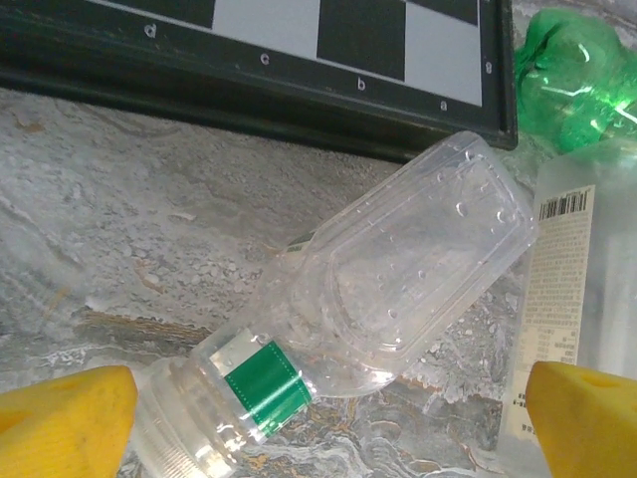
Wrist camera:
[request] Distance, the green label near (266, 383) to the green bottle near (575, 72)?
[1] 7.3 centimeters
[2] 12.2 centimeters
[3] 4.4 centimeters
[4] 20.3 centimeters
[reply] 4
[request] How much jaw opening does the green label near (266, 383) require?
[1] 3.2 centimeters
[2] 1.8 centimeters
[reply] 2
